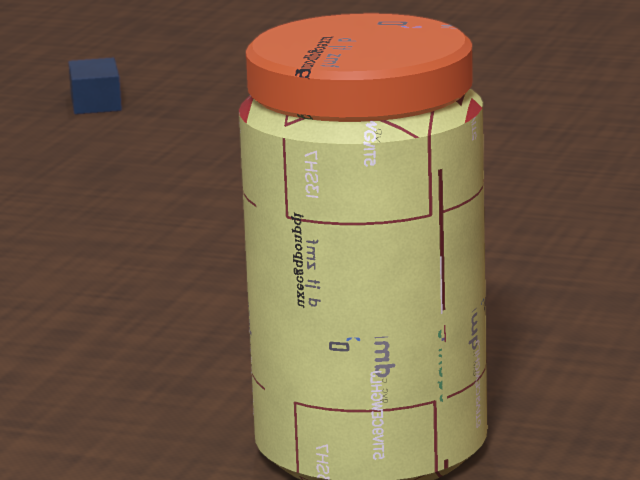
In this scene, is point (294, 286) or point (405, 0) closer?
point (294, 286)

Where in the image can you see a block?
(94, 86)

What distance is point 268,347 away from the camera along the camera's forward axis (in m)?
0.753

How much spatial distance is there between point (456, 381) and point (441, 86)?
0.092 meters

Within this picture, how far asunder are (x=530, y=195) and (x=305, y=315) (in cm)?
28.7

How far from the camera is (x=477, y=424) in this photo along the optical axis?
0.766m

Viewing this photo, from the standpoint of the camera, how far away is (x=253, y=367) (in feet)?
2.521

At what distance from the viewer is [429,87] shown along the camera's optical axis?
2.356 ft

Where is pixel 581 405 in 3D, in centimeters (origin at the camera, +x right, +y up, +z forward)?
(8.4, -5.3, 81.2)

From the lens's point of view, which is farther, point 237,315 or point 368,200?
point 237,315

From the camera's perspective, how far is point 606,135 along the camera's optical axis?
3.533 feet

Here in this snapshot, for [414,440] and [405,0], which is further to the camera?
[405,0]

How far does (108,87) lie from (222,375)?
1.028 feet

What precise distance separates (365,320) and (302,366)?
26mm

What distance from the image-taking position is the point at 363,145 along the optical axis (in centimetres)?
71.4

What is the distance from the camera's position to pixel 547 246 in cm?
95.1

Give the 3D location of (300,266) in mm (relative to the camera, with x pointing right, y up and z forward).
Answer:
(-6, -8, 733)

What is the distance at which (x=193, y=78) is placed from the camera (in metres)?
1.181
